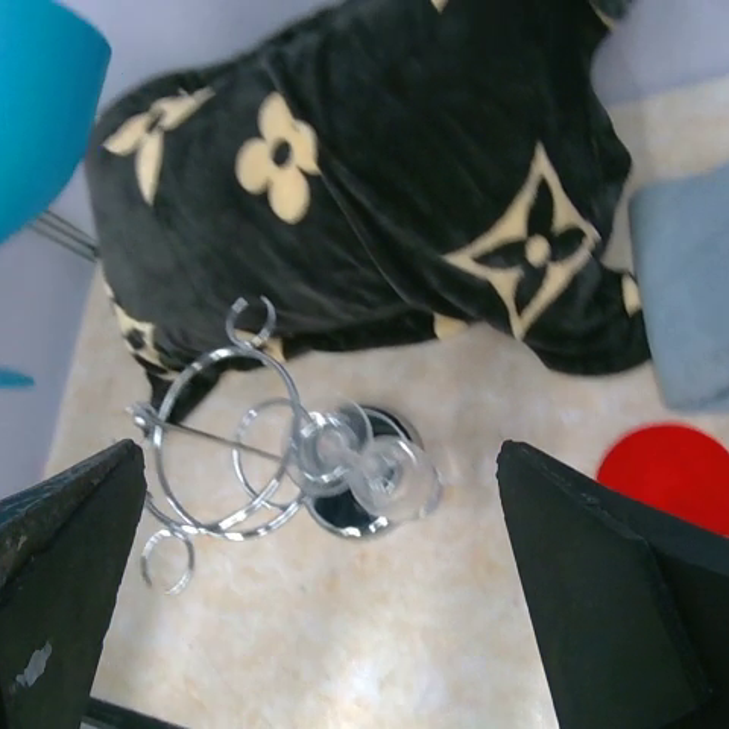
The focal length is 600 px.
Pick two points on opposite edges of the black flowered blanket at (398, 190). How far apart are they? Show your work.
Physical size: about 57.7 cm
Opposite edges: (93, 205), (622, 180)
Size in the image = sqrt((622 - 93)^2 + (205 - 180)^2) = 530 px
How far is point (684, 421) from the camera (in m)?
0.515
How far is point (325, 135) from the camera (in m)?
0.516
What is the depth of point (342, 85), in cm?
51.0
